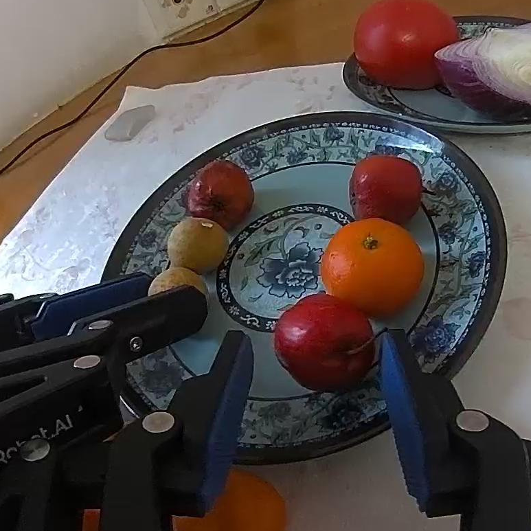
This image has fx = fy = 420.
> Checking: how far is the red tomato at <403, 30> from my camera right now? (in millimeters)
218 mm from the camera.
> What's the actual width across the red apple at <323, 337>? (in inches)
Somewhere near 1.1 in.
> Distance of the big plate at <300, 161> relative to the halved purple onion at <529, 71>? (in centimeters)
They're about 12.3 cm apart.
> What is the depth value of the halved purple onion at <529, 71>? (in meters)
I'd estimate 0.158 m.
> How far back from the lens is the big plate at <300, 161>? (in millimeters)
Its depth is about 219 mm.
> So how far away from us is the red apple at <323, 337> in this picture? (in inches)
Somewhere near 4.7 in.
